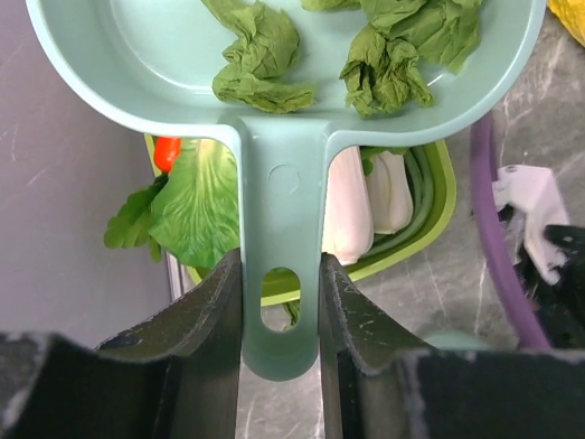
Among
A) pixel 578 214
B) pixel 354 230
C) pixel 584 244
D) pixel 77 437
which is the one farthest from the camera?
pixel 578 214

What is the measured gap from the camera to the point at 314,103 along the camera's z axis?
0.463ft

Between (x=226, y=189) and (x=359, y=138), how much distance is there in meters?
0.255

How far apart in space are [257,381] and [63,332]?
216 mm

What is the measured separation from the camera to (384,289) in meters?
0.477

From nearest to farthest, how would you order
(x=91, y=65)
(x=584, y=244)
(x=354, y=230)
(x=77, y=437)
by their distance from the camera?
(x=77, y=437) → (x=91, y=65) → (x=584, y=244) → (x=354, y=230)

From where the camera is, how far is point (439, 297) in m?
0.463

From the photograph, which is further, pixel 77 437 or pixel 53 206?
pixel 53 206

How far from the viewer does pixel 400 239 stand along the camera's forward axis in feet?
1.372

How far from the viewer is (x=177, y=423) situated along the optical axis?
6.5 centimetres

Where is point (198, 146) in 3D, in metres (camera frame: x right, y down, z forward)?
(-0.080, -0.063, 0.377)

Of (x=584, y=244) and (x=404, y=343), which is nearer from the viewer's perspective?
(x=404, y=343)

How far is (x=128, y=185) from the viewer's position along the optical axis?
20.52 inches

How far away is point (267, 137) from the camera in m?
0.127

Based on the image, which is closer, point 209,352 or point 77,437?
point 77,437

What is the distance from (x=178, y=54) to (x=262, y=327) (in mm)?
95

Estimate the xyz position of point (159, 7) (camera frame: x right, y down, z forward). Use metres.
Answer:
(-0.043, -0.069, 0.141)

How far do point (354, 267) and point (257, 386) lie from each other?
0.198m

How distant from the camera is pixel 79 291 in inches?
16.63

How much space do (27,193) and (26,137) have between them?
2.02 inches

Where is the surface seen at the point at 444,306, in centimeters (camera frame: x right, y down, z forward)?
(16.1, 9.2, 46.1)

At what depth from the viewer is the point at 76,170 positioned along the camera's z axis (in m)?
0.444

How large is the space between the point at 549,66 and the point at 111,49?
1.534ft
